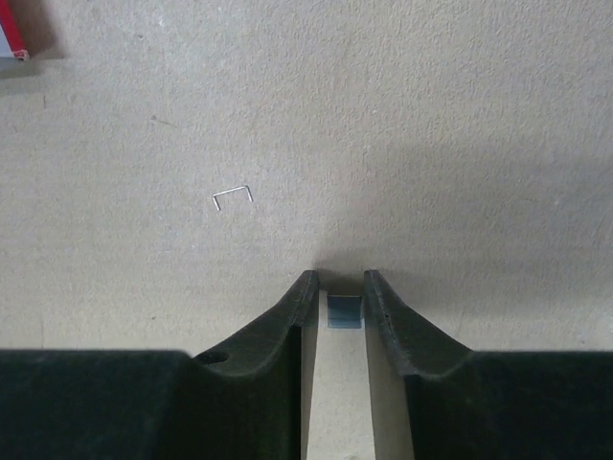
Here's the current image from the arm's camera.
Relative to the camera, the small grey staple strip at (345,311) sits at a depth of 156 millimetres.
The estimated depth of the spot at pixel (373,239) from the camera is 145 millimetres.
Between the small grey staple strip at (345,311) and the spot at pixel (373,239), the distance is 31 millimetres.
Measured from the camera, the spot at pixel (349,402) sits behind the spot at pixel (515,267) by 36 millimetres.
